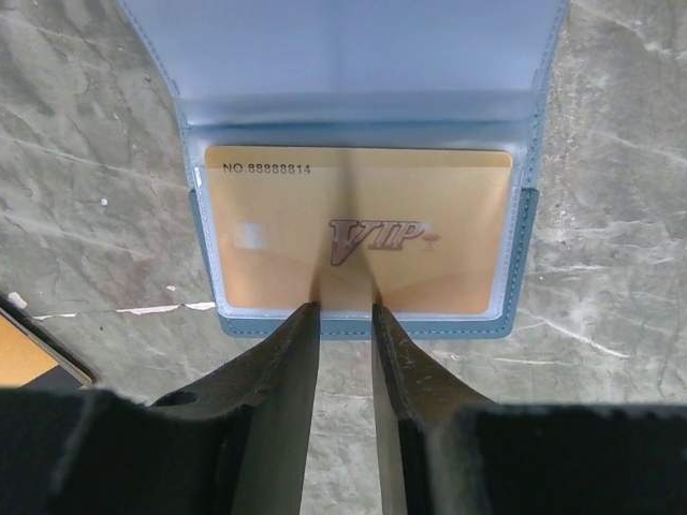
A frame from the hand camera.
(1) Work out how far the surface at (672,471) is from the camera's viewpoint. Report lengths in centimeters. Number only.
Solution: 3.0
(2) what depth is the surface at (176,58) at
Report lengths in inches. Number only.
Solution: 4.9
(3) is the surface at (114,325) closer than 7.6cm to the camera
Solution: no
